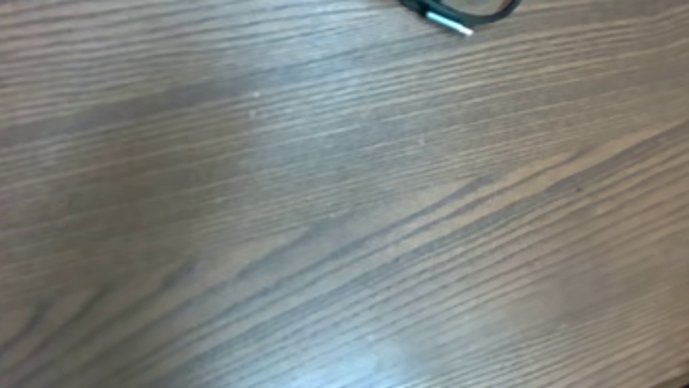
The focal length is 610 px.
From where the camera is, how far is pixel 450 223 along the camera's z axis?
38.0cm

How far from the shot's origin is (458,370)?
39.9 cm

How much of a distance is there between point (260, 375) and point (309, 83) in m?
0.178

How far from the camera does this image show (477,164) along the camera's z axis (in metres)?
0.375

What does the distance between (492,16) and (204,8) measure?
6.23 inches

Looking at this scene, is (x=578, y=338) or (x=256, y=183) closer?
(x=256, y=183)

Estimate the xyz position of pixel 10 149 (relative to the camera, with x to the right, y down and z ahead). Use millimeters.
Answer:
(-167, -21, 338)

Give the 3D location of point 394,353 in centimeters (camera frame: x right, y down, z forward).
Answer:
(3.3, 10.3, 39.0)

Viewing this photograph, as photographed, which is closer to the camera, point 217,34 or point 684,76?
point 217,34

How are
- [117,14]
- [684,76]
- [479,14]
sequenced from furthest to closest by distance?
[684,76] > [479,14] > [117,14]

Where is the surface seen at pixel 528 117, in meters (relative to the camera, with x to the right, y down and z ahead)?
(0.115, -0.048, 0.375)

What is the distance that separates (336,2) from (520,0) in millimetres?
105

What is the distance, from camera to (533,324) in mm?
401

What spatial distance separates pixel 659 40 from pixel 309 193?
9.63 inches

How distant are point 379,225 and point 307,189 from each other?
0.048 meters

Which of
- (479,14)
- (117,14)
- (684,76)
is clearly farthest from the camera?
(684,76)

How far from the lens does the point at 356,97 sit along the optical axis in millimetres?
358

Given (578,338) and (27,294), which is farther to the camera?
(578,338)

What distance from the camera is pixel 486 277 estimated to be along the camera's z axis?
39.0cm

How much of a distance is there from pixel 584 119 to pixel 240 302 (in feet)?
0.796

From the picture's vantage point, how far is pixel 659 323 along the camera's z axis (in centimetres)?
41.7

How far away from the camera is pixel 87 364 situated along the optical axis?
36.2 centimetres

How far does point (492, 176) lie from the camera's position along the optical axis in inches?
14.88
